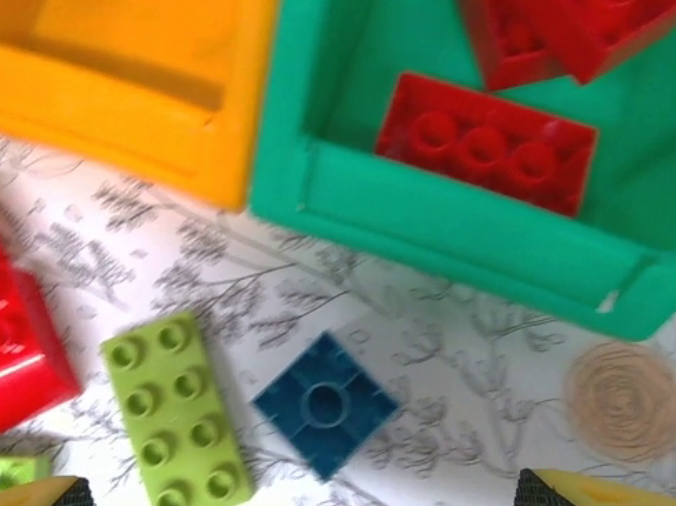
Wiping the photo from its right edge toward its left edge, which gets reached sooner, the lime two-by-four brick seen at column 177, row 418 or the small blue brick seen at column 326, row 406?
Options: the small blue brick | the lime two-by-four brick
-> the small blue brick
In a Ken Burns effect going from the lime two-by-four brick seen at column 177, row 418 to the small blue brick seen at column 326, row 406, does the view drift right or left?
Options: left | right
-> right
